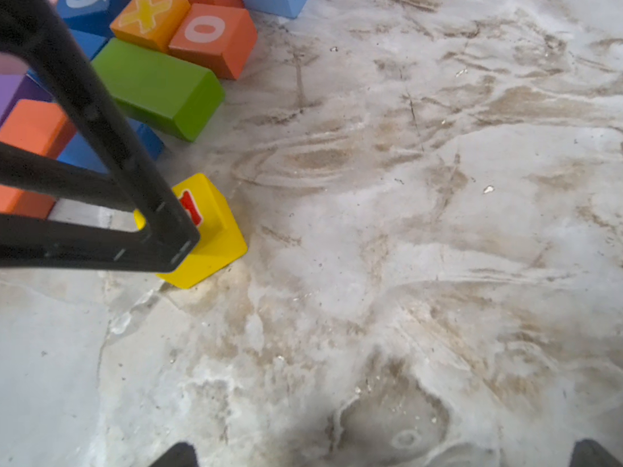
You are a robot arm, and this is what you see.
- Identify whichever of the spot at pixel (109,27) and the spot at pixel (580,307) lies farther from the camera.
- The spot at pixel (109,27)
- Camera distance of the spot at pixel (156,229)?
- 0.122 m
- Estimate how far from the lens the spot at pixel (180,439) is.
- 0.139 m
- What's the camera's distance to the spot at pixel (206,367)?
- 0.147 m
- How far off is the spot at pixel (378,395) from whoever took this picture?
- 0.126 m
- Estimate the camera's range to the spot at pixel (108,341).
- 0.162 m
